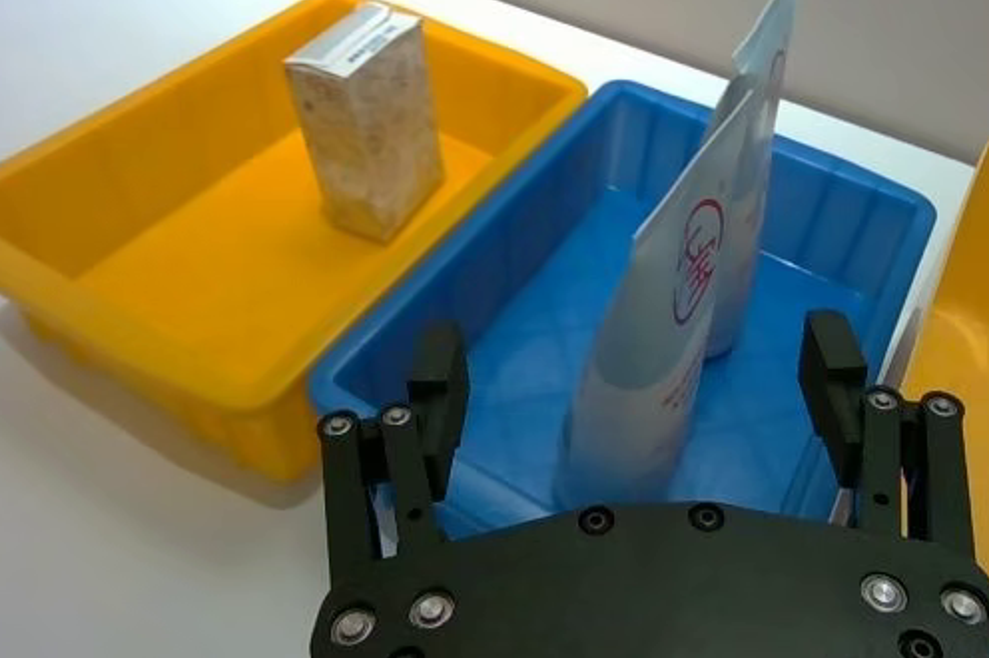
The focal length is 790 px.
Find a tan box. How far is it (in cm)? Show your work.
Pixel: (365, 120)
Opposite edges: (348, 15), (383, 240)
Apparent size = √((383 − 348)² + (240 − 15)²) = 228 px
Physical size ≈ 10.9 cm
Depth = focal length × physical size / apparent size = 790 × 10.9 / 228 = 37.8 cm
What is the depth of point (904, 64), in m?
0.500
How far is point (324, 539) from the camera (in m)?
0.299
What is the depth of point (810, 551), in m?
0.111
